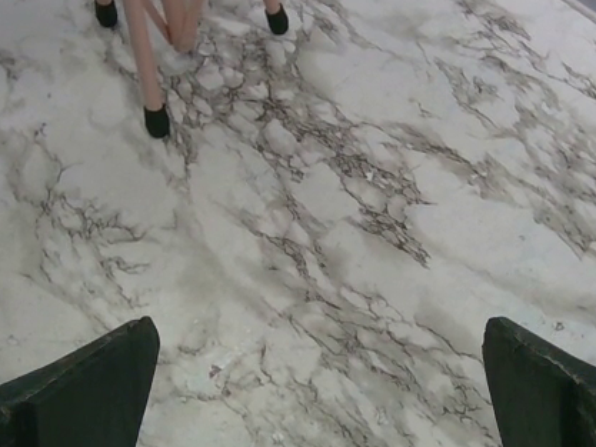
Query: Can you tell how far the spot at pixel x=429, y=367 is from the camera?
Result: Approx. 373mm
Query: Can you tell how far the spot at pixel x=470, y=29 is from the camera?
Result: Approx. 547mm
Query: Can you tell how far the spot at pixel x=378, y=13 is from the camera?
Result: Approx. 561mm
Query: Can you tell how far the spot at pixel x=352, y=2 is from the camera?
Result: Approx. 570mm
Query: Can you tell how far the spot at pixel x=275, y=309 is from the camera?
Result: Approx. 399mm
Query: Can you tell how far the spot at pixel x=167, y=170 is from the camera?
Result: Approx. 465mm
